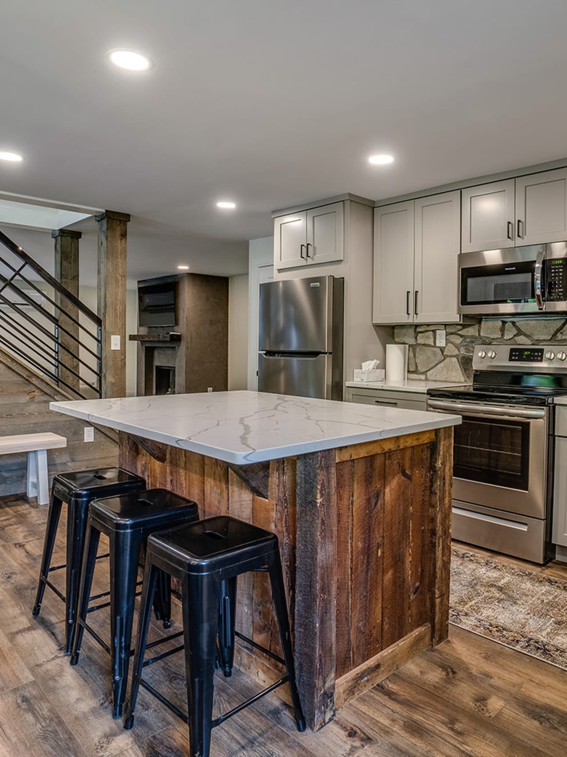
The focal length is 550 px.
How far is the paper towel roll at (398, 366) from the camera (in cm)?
430.1
